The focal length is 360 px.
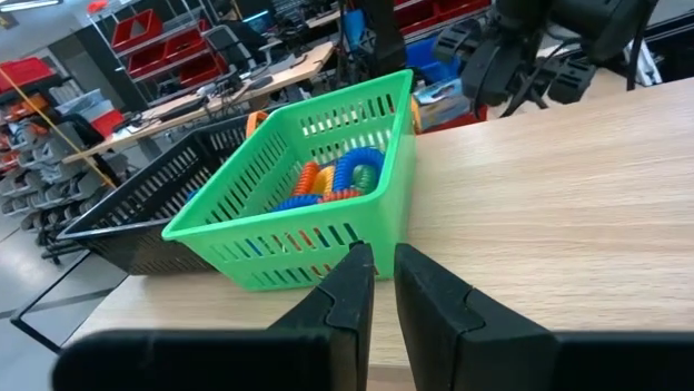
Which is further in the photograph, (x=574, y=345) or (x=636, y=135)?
(x=636, y=135)

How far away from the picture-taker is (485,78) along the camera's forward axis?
1.227 feet

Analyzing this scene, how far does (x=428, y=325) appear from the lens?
7.3 centimetres

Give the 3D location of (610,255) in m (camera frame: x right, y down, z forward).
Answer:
(0.108, 0.025, 0.145)

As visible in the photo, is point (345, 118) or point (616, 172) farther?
point (345, 118)

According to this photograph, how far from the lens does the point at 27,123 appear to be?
225.5 cm

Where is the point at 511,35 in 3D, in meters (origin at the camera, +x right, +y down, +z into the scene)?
(0.166, -0.162, 0.361)

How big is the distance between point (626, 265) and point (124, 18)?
5.526m

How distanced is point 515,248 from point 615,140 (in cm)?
9.9

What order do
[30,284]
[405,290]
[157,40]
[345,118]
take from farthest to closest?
[157,40], [30,284], [345,118], [405,290]

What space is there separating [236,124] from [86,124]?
247.6 cm

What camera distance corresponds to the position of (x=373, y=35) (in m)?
0.580

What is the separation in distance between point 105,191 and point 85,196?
127 millimetres

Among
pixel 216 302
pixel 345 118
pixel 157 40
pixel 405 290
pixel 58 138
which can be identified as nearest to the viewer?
pixel 405 290

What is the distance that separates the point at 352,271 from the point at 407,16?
4260mm

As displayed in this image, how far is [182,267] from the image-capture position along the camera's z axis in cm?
24.8

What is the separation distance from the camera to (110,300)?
0.872 ft

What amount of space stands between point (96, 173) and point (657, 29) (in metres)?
3.027

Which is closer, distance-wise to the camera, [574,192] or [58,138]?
[574,192]

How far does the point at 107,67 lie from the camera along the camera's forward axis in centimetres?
458.1

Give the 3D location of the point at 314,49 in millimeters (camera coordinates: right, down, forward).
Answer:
(-209, -932, 2312)

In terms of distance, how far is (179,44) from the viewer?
14.064 feet

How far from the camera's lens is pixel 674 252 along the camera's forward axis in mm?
135
